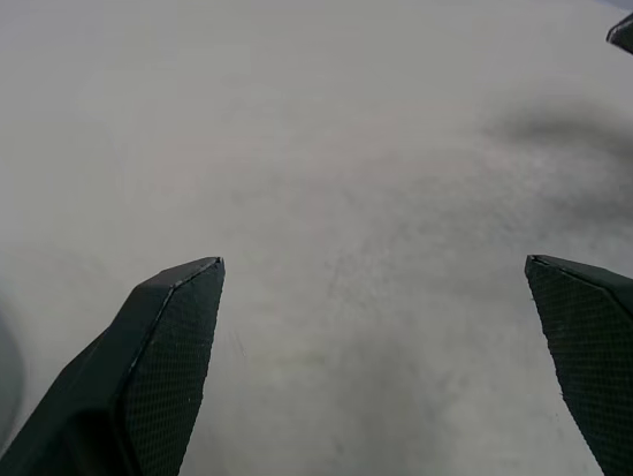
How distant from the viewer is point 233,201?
210 mm

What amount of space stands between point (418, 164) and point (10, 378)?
0.20m

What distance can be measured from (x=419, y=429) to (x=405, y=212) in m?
0.10

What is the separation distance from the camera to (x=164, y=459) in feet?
0.22

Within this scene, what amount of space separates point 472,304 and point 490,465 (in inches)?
2.48

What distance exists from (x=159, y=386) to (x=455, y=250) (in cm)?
16.6

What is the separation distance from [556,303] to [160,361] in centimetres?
7.5

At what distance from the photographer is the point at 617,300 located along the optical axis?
72 mm

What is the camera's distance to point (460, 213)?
0.23 m

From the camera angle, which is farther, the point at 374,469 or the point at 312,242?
the point at 312,242

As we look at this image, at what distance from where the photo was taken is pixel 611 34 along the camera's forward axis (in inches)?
8.46

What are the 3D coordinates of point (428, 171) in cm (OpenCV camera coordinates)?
(6.1, -3.6, 24.5)

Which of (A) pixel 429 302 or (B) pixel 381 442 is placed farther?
(A) pixel 429 302

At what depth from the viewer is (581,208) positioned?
9.33 inches

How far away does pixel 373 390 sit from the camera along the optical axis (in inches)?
6.11

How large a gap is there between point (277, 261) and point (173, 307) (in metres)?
0.12

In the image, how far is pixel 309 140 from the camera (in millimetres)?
247

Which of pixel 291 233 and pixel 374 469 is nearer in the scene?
pixel 374 469

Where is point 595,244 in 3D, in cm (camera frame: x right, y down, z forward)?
(13.7, 0.3, 21.9)

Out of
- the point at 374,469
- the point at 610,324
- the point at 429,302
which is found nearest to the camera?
the point at 610,324

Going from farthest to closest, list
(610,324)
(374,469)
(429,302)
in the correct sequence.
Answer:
(429,302)
(374,469)
(610,324)

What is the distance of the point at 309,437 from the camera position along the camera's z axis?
5.56 inches

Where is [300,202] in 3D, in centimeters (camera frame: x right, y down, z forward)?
(-0.7, -1.7, 21.5)
